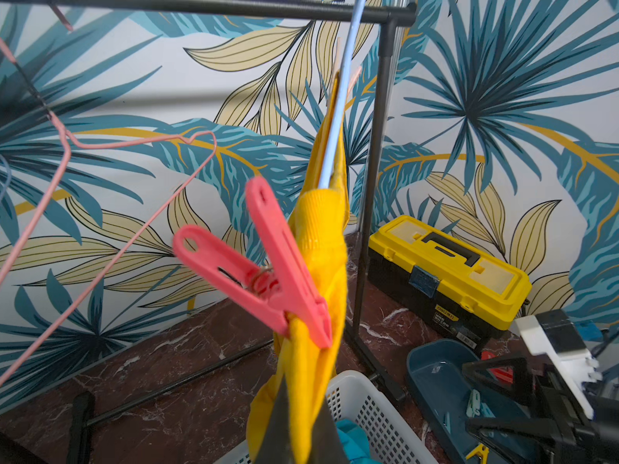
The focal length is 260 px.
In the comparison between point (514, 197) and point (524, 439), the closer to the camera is point (524, 439).
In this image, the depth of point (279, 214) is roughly 73 mm.
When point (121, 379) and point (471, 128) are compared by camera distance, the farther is point (471, 128).
